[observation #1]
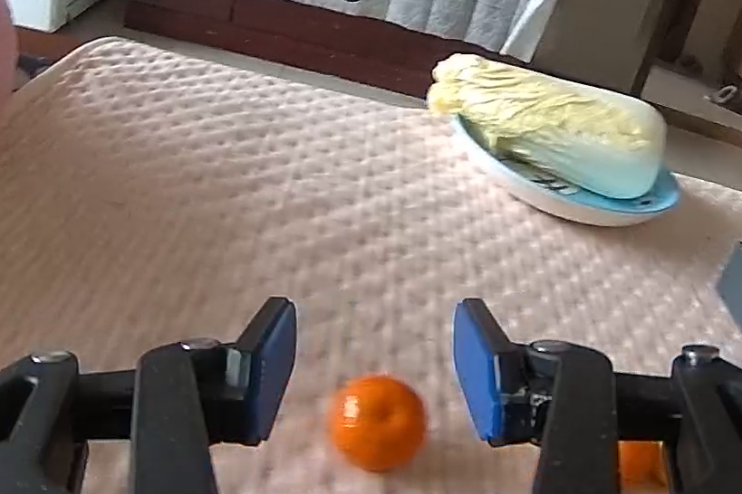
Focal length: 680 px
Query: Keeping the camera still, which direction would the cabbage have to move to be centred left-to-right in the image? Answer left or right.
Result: left
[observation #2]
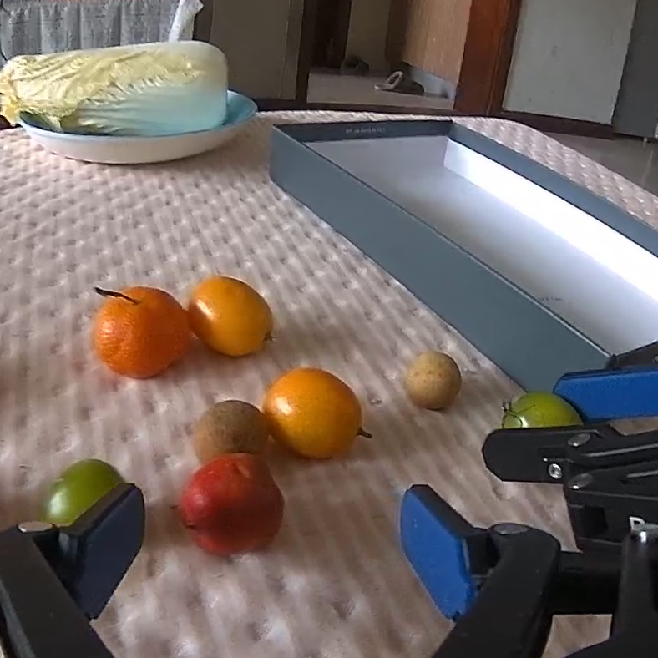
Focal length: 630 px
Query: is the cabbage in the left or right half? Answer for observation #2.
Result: left
